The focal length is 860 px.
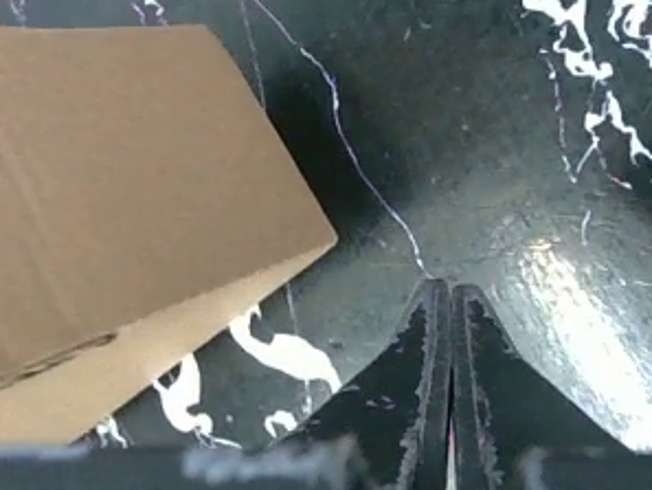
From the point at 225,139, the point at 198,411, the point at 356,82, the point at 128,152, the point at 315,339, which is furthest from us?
the point at 198,411

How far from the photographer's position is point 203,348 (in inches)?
10.23

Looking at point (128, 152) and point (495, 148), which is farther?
point (495, 148)

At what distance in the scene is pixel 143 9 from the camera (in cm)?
24.6

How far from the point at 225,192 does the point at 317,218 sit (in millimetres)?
27

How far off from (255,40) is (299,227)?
2.40 inches

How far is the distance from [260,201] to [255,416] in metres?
0.088

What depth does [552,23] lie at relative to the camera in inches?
7.19

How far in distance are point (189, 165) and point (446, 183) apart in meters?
0.062

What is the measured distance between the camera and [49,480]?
36mm

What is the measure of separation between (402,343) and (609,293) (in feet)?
0.298

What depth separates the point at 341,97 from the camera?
21.7 cm

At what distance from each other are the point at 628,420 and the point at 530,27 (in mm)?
92

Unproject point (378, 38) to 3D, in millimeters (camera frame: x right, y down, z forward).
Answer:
(13, -50, 208)

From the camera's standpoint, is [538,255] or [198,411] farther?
[198,411]

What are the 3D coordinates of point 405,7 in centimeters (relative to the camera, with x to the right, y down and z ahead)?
(1.9, -5.6, 20.2)

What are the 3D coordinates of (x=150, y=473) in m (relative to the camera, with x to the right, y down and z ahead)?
(-0.007, 0.009, 0.036)

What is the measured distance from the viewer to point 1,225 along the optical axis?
139mm

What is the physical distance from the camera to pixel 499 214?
199mm

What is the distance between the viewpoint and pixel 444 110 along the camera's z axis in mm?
201

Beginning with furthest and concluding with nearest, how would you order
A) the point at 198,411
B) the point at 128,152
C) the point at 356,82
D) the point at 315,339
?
the point at 198,411, the point at 315,339, the point at 356,82, the point at 128,152

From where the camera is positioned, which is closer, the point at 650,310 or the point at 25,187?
the point at 25,187

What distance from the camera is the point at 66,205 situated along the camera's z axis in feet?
0.492
